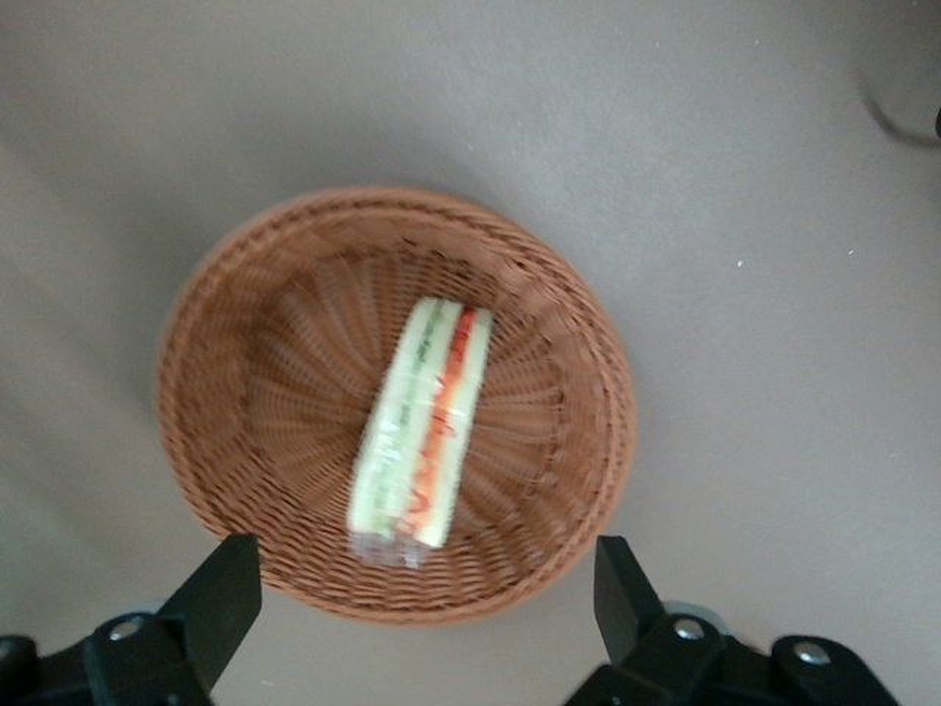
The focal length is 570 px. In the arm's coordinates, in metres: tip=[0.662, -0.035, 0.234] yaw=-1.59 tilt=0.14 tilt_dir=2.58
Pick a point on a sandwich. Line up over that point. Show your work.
Sandwich: pixel (424, 433)
Going straight down, the gripper lands at: (473, 365)
Gap right in the picture ≈ -0.024 m
Gap up in the picture ≈ -0.027 m
Picture right, in the arm's axes = (cos(yaw), sin(yaw)) = (cos(-1.59), sin(-1.59)) = (-0.019, -1.000)
Picture up, in the arm's axes = (-sin(yaw), cos(yaw)) = (1.000, -0.019)
Move = gap right × picture right + gap up × picture up = -0.024 × (-0.019, -1.000) + (-0.027) × (1.000, -0.019) = (-0.027, 0.025) m
Target = tip + move = (0.662, -0.035) + (-0.027, 0.025) = (0.635, -0.010) m
Length of the move = √((-0.027)² + 0.025²) = 0.037 m
Lined up already (within 0.02 m)? 0.037 ≥ 0.02, so no
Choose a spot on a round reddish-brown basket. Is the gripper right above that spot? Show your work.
Round reddish-brown basket: pixel (206, 322)
Going straight down, the gripper lands at: (473, 365)
Gap right in the picture ≈ -0.160 m
Gap up in the picture ≈ 0.023 m
Picture right, in the arm's axes = (cos(yaw), sin(yaw)) = (cos(-1.59), sin(-1.59)) = (-0.019, -1.000)
Picture up, in the arm's axes = (-sin(yaw), cos(yaw)) = (1.000, -0.019)
Move = gap right × picture right + gap up × picture up = -0.160 × (-0.019, -1.000) + 0.023 × (1.000, -0.019) = (0.026, 0.160) m
Target = tip + move = (0.662, -0.035) + (0.026, 0.160) = (0.688, 0.125) m
Length of the move = √(0.026² + 0.160²) = 0.162 m
Lined up (within 0.02 m)? 0.162 ≥ 0.02, so no
